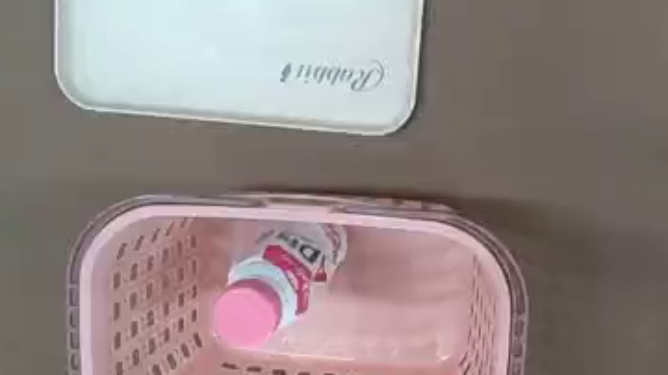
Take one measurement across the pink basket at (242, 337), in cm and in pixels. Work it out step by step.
Actual size ≈ 29.8 cm
Endpoints: (69, 324), (523, 359)
Size in pixels = √((523 - 69)² + (359 - 324)²) = 455 px
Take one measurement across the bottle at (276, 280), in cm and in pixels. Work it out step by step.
Actual size ≈ 5.1 cm
Endpoints: (251, 257), (307, 309)
Size in pixels = √((307 - 251)² + (309 - 257)²) = 76 px
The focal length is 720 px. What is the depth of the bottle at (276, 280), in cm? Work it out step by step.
Distance = focal length · actual size / size in pixels = 720 · 5.1 / 76 = 48.3 cm
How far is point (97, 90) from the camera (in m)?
0.62
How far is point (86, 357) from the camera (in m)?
0.47
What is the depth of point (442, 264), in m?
0.63
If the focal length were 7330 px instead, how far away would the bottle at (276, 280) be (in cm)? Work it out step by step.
Distance = focal length · actual size / size in pixels = 7330 · 5.1 / 76 = 491.9 cm
